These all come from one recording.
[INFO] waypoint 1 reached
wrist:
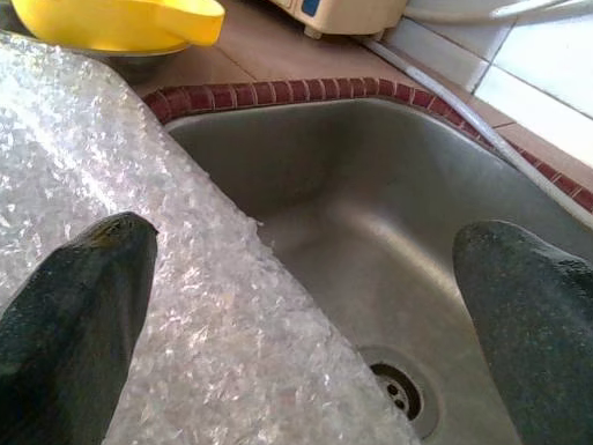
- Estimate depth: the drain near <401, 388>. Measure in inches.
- 15.4 inches
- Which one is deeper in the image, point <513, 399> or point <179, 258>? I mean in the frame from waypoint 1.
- point <179, 258>
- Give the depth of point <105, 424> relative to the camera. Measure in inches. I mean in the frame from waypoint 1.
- 2.9 inches
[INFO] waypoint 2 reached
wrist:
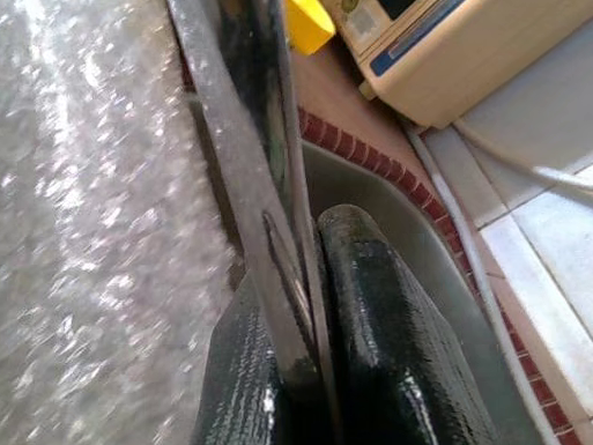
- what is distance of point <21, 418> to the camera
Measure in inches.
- 3.0 inches
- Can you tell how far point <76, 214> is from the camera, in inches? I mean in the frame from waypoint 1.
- 6.0 inches
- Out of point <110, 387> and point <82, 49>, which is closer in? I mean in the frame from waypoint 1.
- point <110, 387>
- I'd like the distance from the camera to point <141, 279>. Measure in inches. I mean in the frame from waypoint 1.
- 3.6 inches
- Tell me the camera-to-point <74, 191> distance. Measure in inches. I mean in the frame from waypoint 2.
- 4.1 inches
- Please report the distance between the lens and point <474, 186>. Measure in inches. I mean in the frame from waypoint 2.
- 19.8 inches
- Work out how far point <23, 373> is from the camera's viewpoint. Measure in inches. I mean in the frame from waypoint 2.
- 3.1 inches
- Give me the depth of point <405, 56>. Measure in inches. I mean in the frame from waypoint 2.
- 15.4 inches
